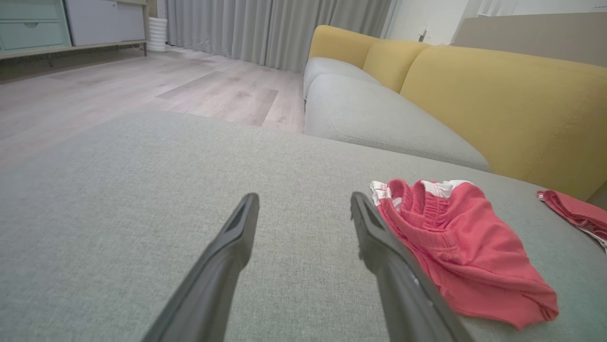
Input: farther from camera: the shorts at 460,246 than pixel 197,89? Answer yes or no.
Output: no
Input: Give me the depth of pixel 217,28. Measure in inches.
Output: It's roughly 124 inches from the lens.
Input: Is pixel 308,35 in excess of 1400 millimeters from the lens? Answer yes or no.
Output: yes
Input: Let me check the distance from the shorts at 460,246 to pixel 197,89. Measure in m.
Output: 1.99 meters or so.
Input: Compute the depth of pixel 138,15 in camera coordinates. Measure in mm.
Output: Approximately 2104 millimeters.
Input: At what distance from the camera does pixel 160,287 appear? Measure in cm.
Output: 17 centimeters, roughly.
